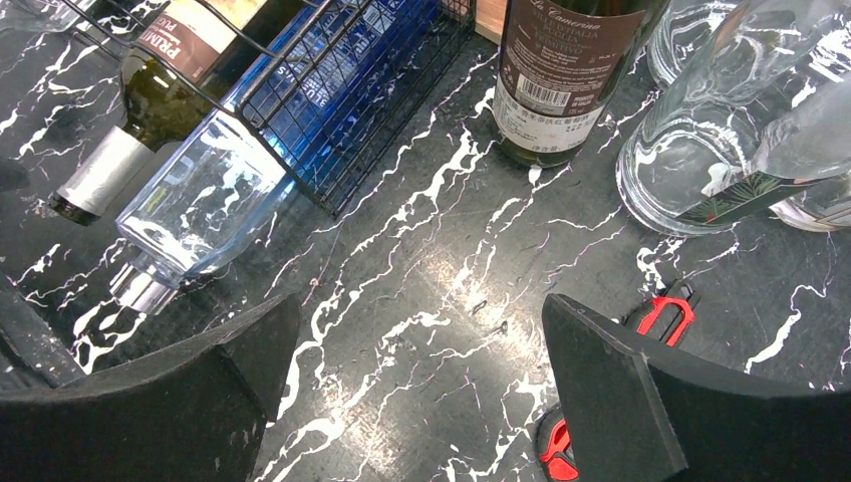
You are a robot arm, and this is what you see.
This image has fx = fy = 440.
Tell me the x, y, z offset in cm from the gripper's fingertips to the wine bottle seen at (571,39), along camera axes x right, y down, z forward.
(6.7, -11.1, 4.4)
